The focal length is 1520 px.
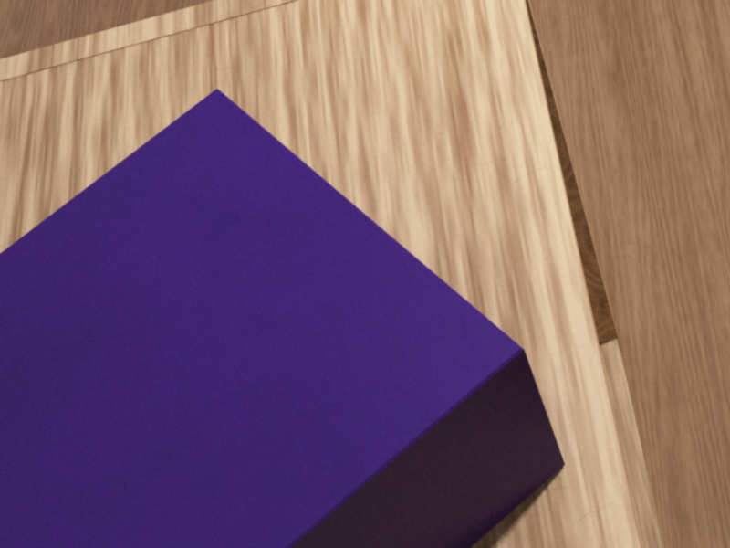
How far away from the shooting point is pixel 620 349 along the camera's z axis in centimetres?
91.7

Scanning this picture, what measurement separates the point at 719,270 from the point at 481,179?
1.265ft

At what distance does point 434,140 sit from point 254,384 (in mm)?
175

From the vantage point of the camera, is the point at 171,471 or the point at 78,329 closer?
the point at 171,471

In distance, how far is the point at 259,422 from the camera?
1.516ft

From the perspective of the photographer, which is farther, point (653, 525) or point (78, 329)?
point (653, 525)

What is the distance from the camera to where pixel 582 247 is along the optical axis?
838 millimetres

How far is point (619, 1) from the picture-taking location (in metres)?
1.095

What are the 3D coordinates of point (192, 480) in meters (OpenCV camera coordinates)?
(-0.052, 0.062, 0.456)

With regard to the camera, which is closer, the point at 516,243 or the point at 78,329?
the point at 78,329

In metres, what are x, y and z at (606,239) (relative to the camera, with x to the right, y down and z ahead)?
(0.154, -0.022, 0.972)

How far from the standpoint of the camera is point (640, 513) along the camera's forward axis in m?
0.836

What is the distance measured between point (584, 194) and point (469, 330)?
0.554 meters

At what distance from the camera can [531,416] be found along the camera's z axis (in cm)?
47.5

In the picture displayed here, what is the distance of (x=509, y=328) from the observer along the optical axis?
1.789ft

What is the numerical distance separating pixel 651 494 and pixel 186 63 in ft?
1.180

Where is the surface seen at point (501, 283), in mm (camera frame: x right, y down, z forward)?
(50, 4, 558)

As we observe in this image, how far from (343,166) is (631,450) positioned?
1.068 feet

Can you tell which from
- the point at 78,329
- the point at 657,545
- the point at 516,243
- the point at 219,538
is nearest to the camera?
the point at 219,538

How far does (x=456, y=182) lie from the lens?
23.37 inches

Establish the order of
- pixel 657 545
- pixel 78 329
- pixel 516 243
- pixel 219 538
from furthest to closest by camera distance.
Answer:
pixel 657 545, pixel 516 243, pixel 78 329, pixel 219 538

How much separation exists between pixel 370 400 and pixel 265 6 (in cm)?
28.4

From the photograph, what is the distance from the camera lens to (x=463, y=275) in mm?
565
